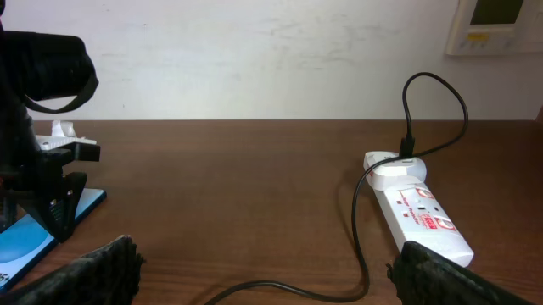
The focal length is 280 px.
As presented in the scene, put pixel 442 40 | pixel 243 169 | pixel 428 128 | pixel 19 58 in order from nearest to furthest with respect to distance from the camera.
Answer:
pixel 19 58, pixel 243 169, pixel 442 40, pixel 428 128

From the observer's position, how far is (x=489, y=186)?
0.401 metres

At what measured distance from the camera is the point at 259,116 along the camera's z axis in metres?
0.628

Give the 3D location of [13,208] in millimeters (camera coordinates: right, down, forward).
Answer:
(-310, 70, 331)

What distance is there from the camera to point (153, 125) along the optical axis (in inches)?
24.12

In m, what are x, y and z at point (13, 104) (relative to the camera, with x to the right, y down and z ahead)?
(-0.245, -0.045, 0.262)

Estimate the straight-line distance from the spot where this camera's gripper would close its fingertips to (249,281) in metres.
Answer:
0.203

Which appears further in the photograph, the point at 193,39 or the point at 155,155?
the point at 193,39

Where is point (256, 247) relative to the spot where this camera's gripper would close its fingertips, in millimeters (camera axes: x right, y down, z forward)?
(-14, 74, 214)

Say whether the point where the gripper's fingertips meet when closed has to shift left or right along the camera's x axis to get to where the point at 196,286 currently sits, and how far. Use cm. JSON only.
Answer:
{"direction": "left", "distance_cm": 7.1}

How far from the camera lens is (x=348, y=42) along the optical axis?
54.4 centimetres

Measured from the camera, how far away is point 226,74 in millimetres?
584

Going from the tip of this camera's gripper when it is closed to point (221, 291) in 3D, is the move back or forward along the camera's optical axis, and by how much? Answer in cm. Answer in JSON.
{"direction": "forward", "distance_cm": 17.0}

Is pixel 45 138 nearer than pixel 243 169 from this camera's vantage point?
Yes

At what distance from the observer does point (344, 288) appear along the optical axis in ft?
0.867

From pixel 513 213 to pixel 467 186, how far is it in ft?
0.207

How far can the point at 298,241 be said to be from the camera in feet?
1.040

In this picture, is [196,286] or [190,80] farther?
[190,80]

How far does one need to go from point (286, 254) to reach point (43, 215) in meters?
0.252

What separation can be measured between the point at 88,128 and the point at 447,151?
0.732 meters

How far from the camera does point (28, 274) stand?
283 millimetres

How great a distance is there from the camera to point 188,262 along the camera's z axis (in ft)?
0.962

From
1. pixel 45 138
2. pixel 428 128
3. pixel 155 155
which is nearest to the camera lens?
pixel 45 138

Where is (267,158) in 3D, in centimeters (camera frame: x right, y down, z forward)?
(-0.3, 1.1, 48.3)

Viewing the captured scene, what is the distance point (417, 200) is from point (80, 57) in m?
0.433

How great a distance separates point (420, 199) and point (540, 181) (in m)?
0.236

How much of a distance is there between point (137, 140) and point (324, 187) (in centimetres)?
38.2
